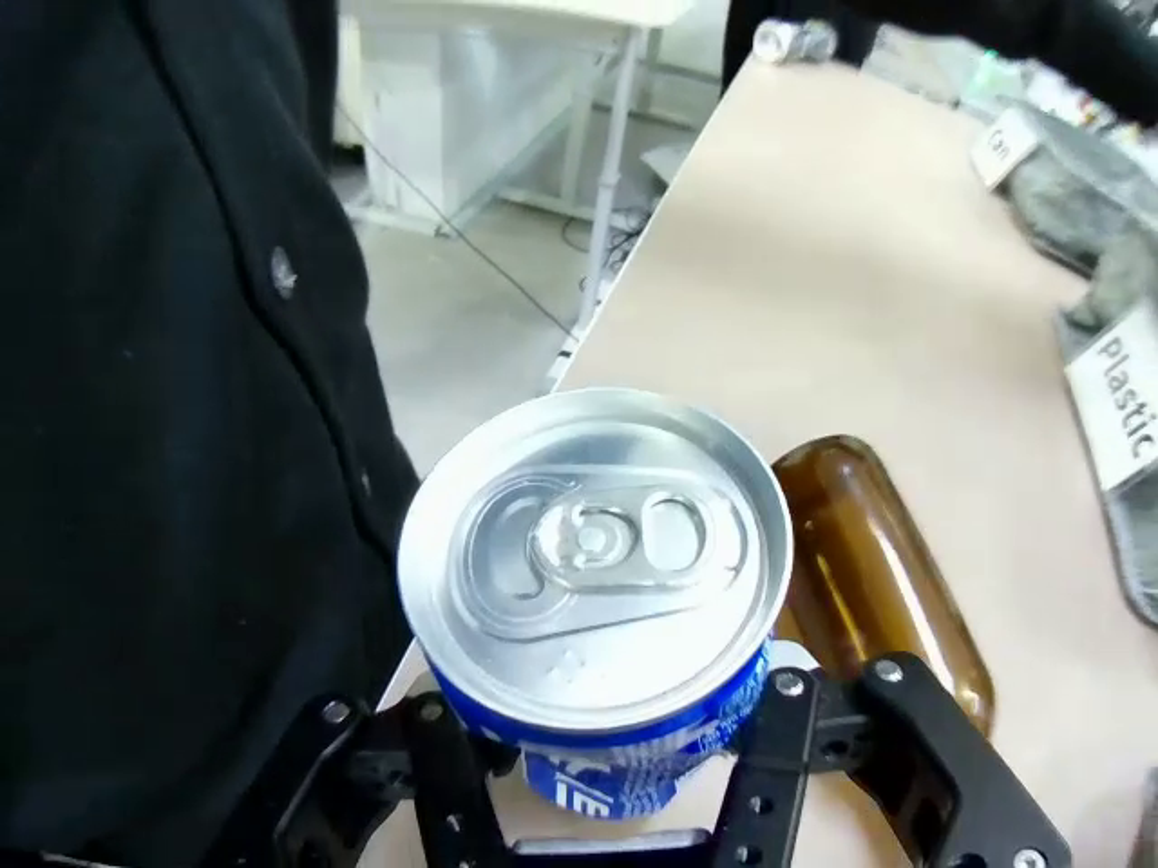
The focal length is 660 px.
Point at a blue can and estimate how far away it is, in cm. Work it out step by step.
Pixel: (597, 550)
Opposite edges: (464, 722), (745, 442)
Apparent size = sqrt((745 - 464)**2 + (722 - 442)**2) = 397 px
True size ~ 6.4 cm
Depth = focal length * true size / apparent size = 660 * 6.4 / 397 = 10.6 cm
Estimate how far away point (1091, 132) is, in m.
0.561
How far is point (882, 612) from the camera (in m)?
0.187
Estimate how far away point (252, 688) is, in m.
0.185
